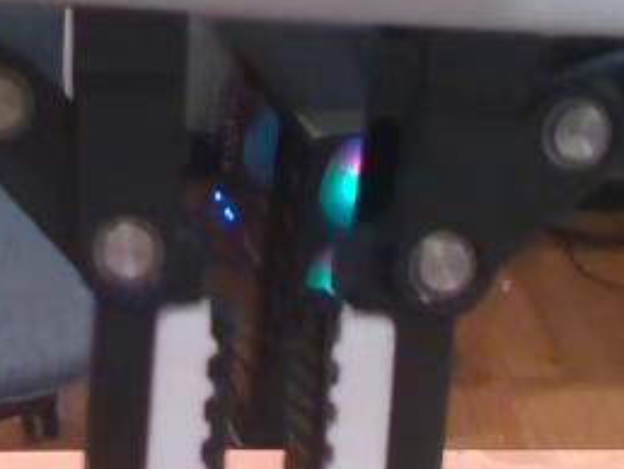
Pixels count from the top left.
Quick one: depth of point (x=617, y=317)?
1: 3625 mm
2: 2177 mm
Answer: 2: 2177 mm
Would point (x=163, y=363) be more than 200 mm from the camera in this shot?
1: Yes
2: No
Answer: 2: No
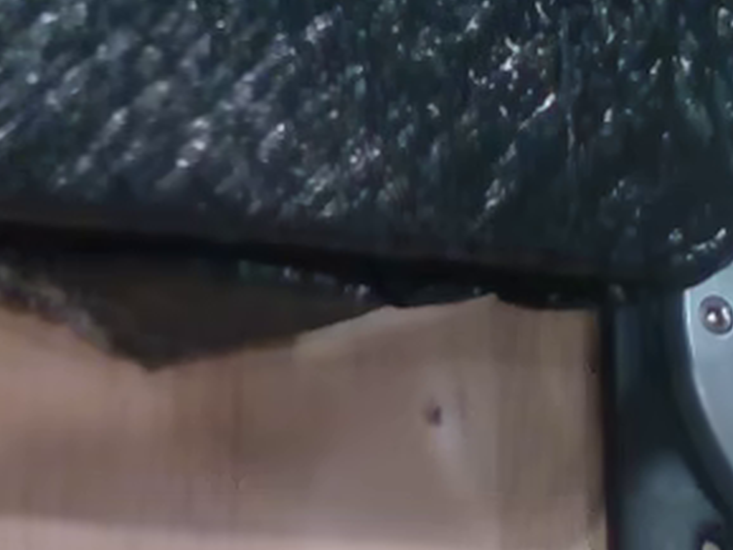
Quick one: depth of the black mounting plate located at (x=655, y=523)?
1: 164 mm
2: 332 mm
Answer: 2: 332 mm
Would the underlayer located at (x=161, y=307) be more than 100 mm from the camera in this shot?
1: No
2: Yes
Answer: 2: Yes
